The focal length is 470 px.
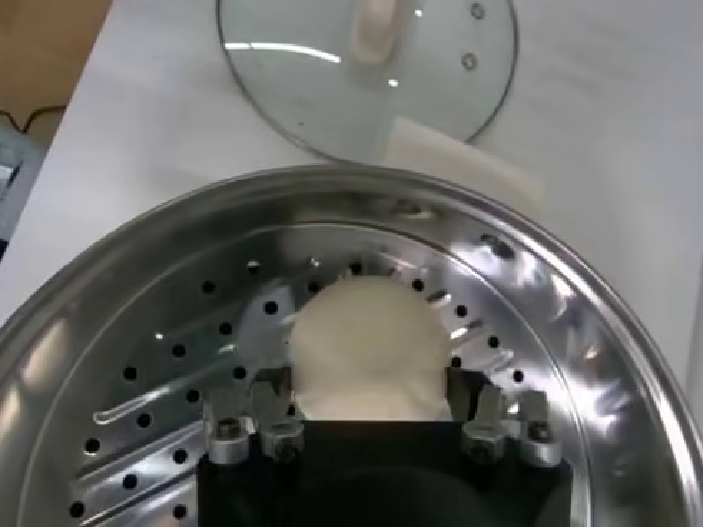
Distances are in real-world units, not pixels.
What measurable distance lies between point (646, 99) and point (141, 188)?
1.591 ft

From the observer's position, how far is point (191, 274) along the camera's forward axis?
0.821 ft

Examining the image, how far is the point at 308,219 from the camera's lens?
25.6 cm

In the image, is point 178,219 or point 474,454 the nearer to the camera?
point 474,454

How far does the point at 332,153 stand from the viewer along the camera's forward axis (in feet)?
1.323

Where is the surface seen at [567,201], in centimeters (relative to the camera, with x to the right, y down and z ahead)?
(20.1, -5.8, 43.7)

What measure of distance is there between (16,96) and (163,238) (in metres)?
0.930

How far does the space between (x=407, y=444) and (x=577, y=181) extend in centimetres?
37.4

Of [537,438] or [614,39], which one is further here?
[614,39]

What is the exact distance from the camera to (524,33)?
0.454m

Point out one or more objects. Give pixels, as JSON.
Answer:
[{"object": "baozi", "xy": [367, 347]}]

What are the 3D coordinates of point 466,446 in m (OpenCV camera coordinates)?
(0.037, 0.059, 0.150)

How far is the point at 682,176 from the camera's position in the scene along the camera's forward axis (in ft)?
1.522

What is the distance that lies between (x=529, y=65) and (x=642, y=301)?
24.7cm

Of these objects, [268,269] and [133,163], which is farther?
[133,163]

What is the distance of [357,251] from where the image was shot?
0.260m

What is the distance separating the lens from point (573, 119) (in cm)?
45.1

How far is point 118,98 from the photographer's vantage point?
0.381m
